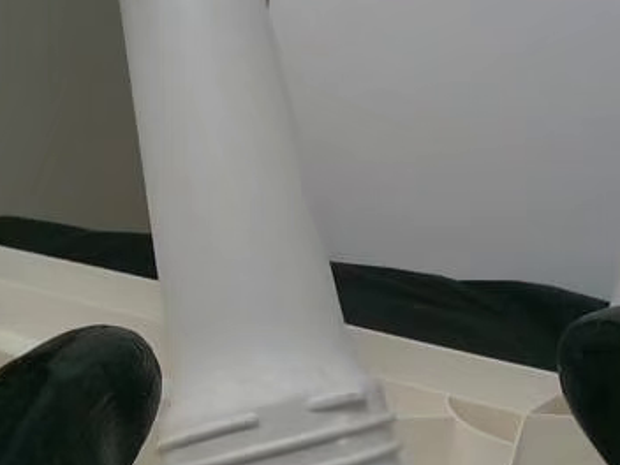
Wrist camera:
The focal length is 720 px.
How far is the spot at pixel (99, 335) from where the picture was taken (mm)? Use a full sentence. -> In camera coordinates, the spot at pixel (99, 335) has a depth of 91 mm.
Distance, the spot at pixel (252, 464) to the spot at pixel (101, 339) (mm)? Use a full sentence. -> As the crow flies, the spot at pixel (252, 464) to the spot at pixel (101, 339) is 27 mm.
Estimate how far from the lens the spot at pixel (80, 386) is. Measure in mm. Use a full sentence. -> The range from the camera to the spot at pixel (80, 386) is 78 mm.
What is the true 3D distance from the spot at pixel (99, 335) to the spot at pixel (80, 386) (mm)? Use a full sentence. -> Taking depth into account, the spot at pixel (99, 335) and the spot at pixel (80, 386) are 14 mm apart.
